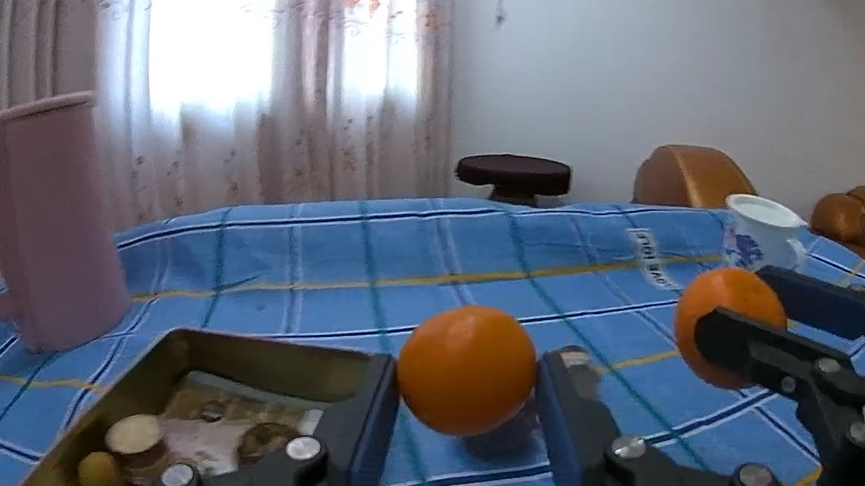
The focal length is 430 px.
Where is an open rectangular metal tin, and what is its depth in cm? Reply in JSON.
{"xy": [125, 409], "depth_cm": 18.0}
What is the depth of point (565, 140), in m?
2.493
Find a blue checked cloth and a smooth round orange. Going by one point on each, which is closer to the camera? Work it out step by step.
Blue checked cloth: pixel (338, 267), depth ≈ 41.2 cm
Smooth round orange: pixel (467, 367), depth ≈ 10.5 cm
Depths: 10.5 < 41.2
Closer to the camera: smooth round orange
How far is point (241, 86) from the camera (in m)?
1.122
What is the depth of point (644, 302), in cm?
40.3
